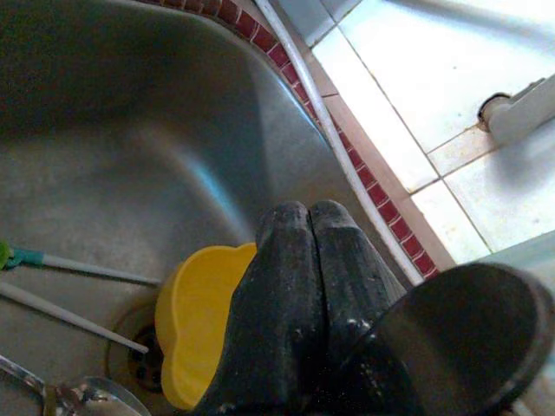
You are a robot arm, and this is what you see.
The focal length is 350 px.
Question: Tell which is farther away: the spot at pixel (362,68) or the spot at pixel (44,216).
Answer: The spot at pixel (362,68)

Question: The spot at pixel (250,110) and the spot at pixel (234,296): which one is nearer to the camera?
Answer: The spot at pixel (234,296)

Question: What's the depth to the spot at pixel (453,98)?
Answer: About 12.9 inches

